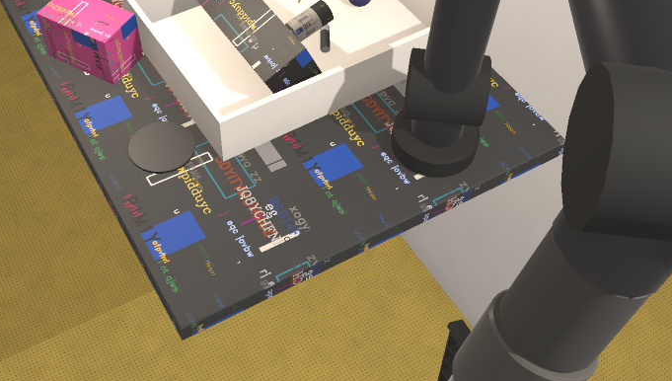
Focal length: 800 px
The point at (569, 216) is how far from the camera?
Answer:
Approximately 431 mm.
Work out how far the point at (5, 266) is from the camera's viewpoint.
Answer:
Looks like 1870 mm.
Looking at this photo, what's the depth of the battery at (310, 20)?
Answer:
1112 mm from the camera.
